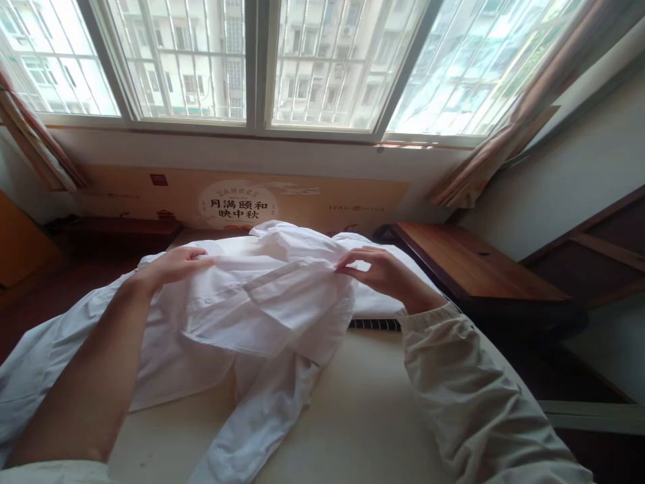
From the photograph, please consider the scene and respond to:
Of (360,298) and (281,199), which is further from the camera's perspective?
(281,199)

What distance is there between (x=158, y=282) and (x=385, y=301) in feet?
1.413

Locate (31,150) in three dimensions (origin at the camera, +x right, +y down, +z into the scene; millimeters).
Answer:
(-1423, -612, 724)

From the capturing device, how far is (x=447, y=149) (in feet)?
4.682

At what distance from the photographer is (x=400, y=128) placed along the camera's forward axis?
4.276 feet

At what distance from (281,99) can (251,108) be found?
44.0cm

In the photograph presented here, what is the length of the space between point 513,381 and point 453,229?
149.6 cm

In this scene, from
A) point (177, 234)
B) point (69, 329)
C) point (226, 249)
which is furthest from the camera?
point (177, 234)

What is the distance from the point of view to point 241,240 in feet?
2.048

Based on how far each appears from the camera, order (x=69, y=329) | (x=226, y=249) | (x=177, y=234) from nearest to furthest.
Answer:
(x=69, y=329), (x=226, y=249), (x=177, y=234)

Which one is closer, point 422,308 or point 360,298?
point 422,308

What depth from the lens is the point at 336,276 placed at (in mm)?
422

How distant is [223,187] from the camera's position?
1.257 metres

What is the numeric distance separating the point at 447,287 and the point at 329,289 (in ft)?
2.737

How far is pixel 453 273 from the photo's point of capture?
113.3 cm

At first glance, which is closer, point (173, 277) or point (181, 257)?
point (173, 277)

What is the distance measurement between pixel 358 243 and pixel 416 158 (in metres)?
1.063

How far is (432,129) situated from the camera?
1341 mm

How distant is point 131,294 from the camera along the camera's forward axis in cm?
24.2

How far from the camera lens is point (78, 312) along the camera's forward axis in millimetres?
309

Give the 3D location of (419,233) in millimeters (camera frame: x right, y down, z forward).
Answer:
(528, -65, 1412)

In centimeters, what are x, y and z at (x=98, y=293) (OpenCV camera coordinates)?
(-47.5, 14.8, 34.9)

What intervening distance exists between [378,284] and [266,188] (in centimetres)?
116.5
